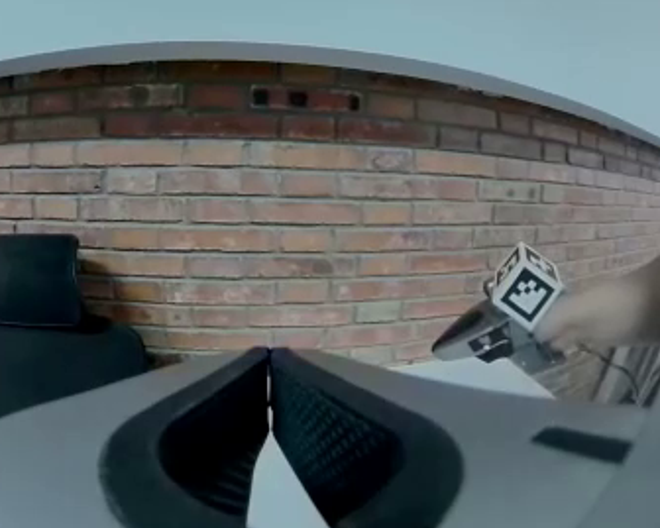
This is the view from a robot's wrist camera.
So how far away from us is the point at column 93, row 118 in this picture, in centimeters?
about 42.0 centimeters
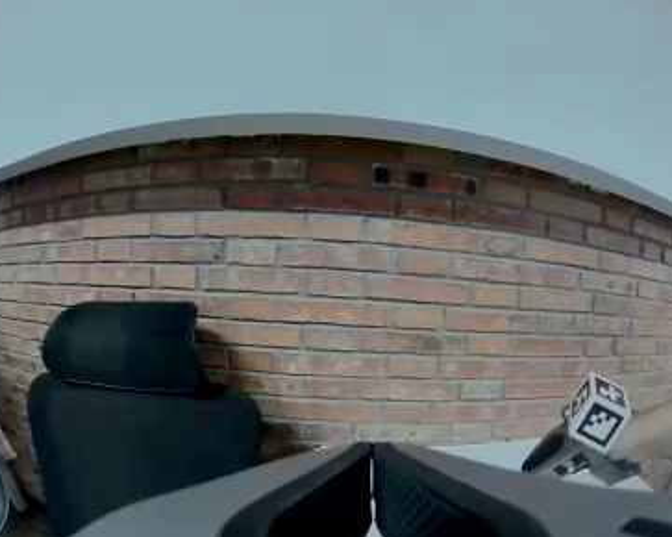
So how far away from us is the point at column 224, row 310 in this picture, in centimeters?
about 59.8 centimeters
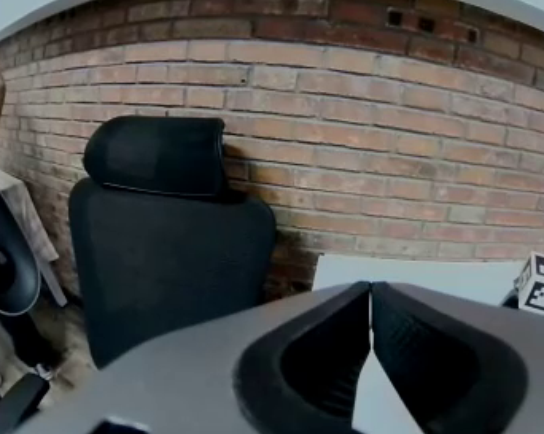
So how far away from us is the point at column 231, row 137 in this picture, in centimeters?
about 61.8 centimeters
